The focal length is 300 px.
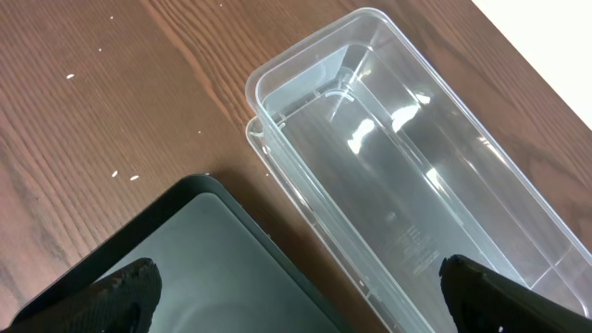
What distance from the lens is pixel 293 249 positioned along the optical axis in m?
0.286

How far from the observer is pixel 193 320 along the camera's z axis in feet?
0.857

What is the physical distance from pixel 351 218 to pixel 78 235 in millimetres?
253

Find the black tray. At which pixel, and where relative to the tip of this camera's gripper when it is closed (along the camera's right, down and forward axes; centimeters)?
(185,268), offset (-10.1, 5.8, 17.5)

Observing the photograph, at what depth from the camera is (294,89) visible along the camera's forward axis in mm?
278

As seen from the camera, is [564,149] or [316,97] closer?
[316,97]

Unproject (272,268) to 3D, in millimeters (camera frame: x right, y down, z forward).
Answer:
(-24, 95, 278)

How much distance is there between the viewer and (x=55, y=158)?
0.916ft

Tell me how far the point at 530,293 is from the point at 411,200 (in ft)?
0.838

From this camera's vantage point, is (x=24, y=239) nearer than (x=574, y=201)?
Yes

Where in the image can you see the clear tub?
(417, 166)

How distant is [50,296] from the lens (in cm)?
23.6

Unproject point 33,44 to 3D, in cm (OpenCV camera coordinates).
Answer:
(-27.0, -12.4, 30.3)

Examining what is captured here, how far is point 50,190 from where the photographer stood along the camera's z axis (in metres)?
0.272

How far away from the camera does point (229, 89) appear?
31.9 centimetres

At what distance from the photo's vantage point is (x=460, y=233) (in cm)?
31.2

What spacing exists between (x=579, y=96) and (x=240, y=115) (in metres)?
0.406

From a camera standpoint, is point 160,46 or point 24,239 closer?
point 24,239

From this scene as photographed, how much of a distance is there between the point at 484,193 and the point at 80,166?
1.350ft
